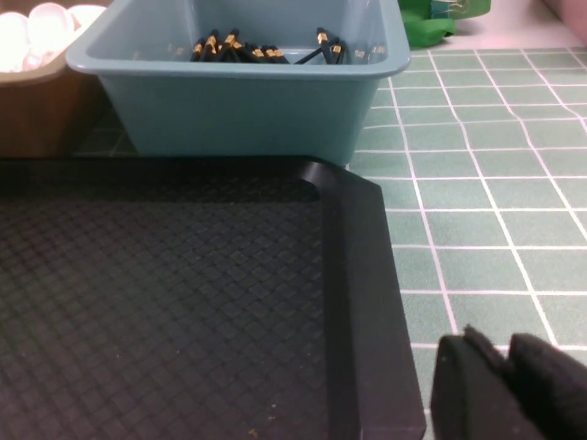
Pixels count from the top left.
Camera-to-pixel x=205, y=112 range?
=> 382 millimetres
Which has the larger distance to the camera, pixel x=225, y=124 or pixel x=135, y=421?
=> Pixel x=225, y=124
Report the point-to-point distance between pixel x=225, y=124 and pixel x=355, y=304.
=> 177 millimetres
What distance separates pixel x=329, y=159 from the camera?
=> 420 millimetres
